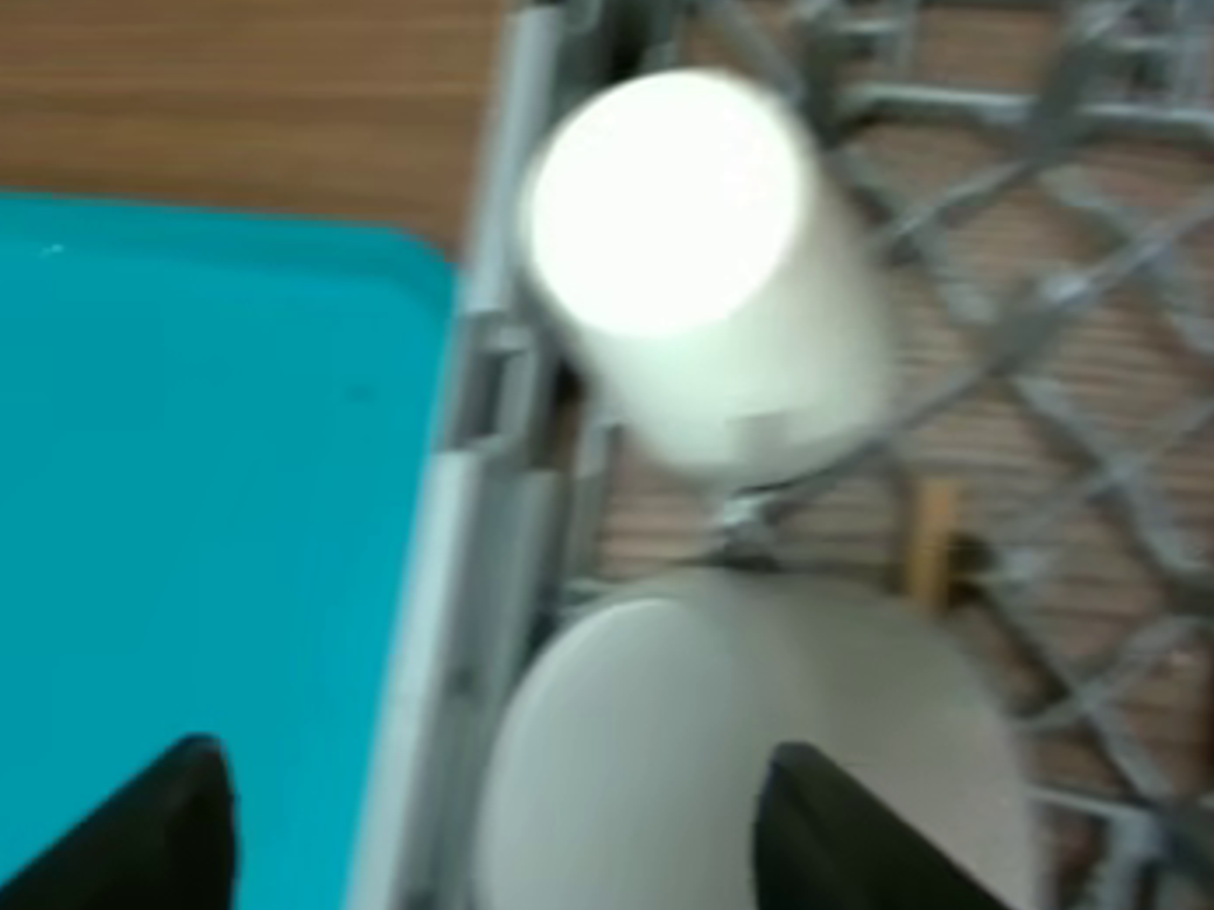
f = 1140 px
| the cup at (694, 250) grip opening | 6.2 centimeters. |
